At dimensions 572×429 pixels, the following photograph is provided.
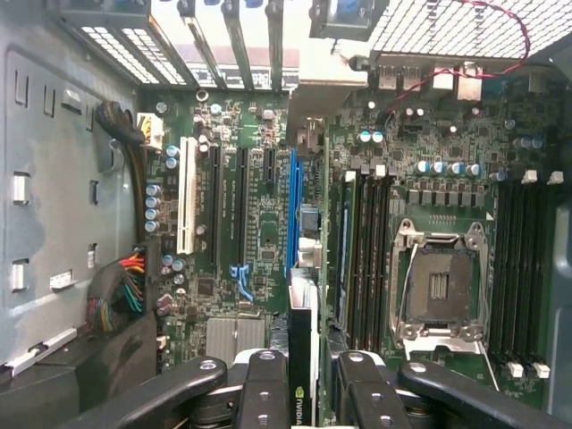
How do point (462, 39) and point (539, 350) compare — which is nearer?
point (462, 39)

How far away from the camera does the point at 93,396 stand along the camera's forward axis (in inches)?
6.74

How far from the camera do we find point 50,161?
171 millimetres

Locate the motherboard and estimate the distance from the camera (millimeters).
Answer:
(259, 223), 273 millimeters

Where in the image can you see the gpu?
(302, 331)

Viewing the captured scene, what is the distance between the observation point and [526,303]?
27.5 centimetres

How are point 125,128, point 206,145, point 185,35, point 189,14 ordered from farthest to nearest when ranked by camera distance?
1. point 206,145
2. point 125,128
3. point 185,35
4. point 189,14

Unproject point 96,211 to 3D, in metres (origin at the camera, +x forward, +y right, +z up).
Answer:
(0.217, -0.117, 0.004)

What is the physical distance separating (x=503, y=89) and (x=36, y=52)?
0.30 m

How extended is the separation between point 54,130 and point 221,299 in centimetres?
16.2

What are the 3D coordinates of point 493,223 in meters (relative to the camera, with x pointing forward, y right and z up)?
(0.276, 0.165, -0.004)

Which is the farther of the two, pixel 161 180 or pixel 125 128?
pixel 161 180

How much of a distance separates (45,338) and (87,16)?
0.16 m

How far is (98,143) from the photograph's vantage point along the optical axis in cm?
21.6

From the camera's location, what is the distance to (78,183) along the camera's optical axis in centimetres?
19.6

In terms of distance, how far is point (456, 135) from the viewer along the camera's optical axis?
0.892ft

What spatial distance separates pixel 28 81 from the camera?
0.15 m

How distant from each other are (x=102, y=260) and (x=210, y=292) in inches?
3.24

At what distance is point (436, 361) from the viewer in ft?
0.92
